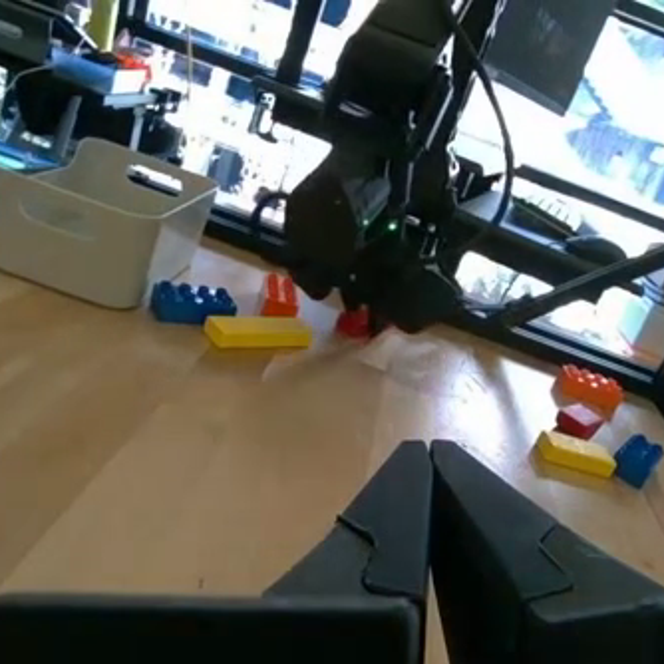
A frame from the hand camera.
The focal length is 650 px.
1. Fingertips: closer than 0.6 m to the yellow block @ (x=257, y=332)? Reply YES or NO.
YES.
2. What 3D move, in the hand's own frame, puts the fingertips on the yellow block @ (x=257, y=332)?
Left 0.098 m, down 0.102 m, forward 0.411 m.
